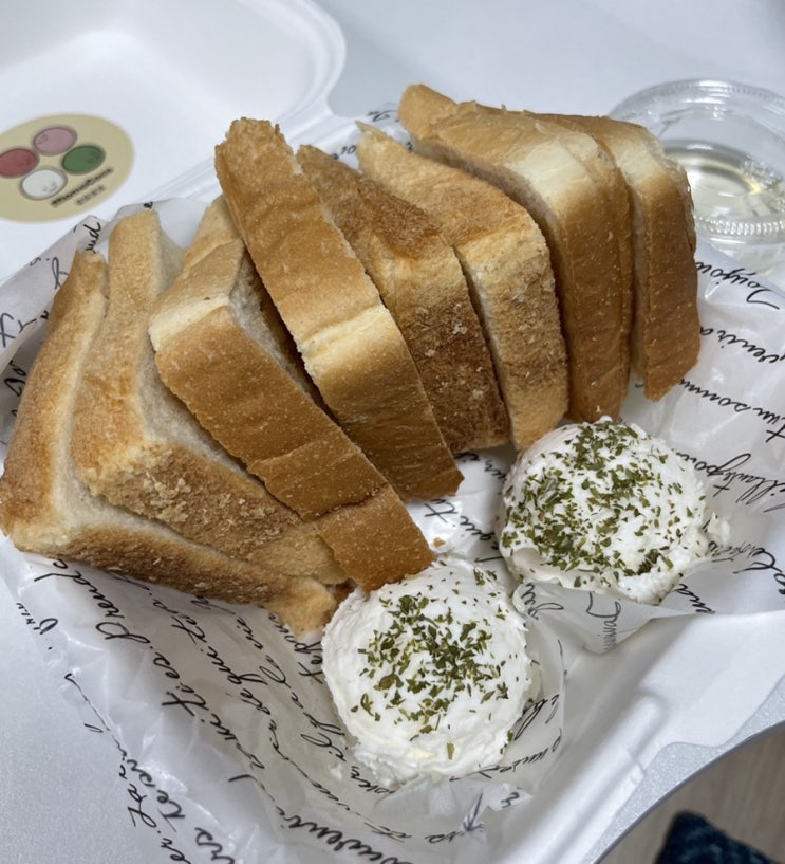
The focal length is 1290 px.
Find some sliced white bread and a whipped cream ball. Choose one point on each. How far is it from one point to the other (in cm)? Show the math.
Sliced white bread: pixel (276, 408), depth ≈ 29.2 cm
Whipped cream ball: pixel (430, 673), depth ≈ 29.5 cm
Difference across the image ≈ 7.0 cm
Depth difference = 29.5 − 29.2 = 0.3 cm
Distance = √(difference across the image² + depth difference²) = √(7.0² + 0.3²) = 7.0 cm
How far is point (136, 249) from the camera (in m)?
0.32
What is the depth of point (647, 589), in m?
0.31
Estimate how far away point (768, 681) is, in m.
0.28
